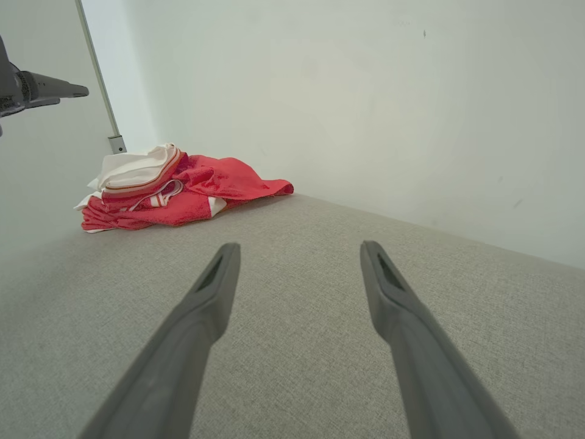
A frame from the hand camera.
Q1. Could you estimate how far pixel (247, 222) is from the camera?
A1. The depth is 0.411m.

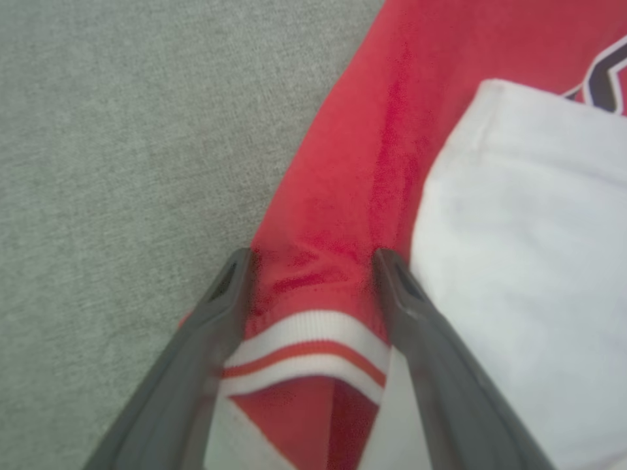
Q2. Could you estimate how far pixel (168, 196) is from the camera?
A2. The depth is 0.106m.

